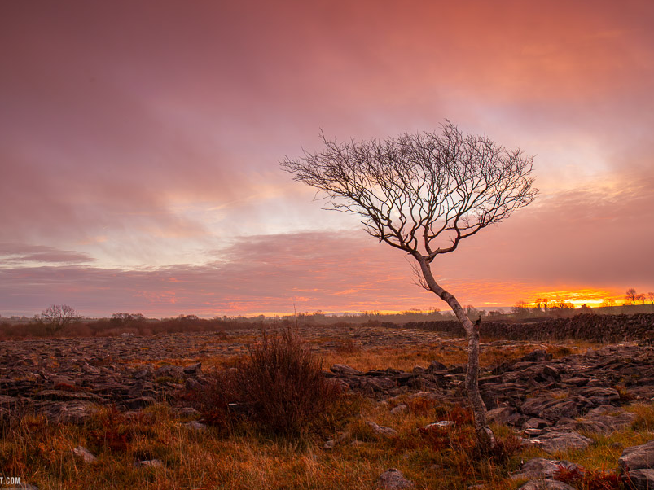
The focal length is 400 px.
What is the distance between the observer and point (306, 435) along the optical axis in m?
9.29

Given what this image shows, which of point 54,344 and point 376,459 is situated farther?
point 54,344

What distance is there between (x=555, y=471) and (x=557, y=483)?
51cm

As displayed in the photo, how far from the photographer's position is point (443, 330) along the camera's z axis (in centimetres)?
5501

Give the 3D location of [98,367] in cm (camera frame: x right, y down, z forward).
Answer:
(-1051, 567, 1870)

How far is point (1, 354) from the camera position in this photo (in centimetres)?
2476

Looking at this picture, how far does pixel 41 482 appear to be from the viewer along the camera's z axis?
6615 mm

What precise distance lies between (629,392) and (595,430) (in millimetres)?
3490

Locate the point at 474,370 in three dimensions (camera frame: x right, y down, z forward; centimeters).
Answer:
(282, 241, 753)

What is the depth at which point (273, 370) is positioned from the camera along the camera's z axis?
10.1m

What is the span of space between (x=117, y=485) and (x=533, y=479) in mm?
6613

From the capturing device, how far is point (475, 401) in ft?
24.3

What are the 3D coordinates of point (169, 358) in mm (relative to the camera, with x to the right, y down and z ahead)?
(-9670, 7056, 24949)

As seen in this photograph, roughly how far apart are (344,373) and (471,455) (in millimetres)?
9561

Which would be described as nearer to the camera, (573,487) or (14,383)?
(573,487)

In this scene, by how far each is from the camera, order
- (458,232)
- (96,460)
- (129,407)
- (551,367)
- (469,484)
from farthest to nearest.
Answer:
(551,367) > (129,407) > (458,232) > (96,460) > (469,484)

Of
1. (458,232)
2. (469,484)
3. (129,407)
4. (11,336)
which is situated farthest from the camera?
(11,336)

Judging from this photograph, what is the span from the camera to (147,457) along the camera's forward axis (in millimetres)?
8046

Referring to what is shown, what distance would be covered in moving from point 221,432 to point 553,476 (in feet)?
22.8

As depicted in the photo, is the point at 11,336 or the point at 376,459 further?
the point at 11,336

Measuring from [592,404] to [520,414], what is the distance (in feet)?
5.61

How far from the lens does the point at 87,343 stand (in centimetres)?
3697

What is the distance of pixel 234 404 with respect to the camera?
34.9ft
